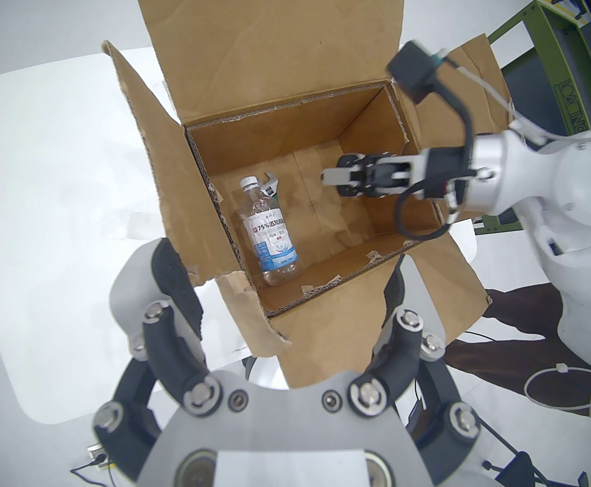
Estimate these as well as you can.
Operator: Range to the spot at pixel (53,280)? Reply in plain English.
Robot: The estimated depth of the spot at pixel (53,280) from the camera is 32 centimeters.
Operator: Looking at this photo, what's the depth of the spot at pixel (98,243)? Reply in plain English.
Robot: From the viewpoint of this photo, the spot at pixel (98,243) is 34 centimeters away.
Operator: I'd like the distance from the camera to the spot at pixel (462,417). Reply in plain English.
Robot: The estimated depth of the spot at pixel (462,417) from the camera is 6 centimeters.
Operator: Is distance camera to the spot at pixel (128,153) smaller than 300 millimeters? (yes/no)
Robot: no
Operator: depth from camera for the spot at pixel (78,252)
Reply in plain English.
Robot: The spot at pixel (78,252) sits 33 centimeters from the camera.
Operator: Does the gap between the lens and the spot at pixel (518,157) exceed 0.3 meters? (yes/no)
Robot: no
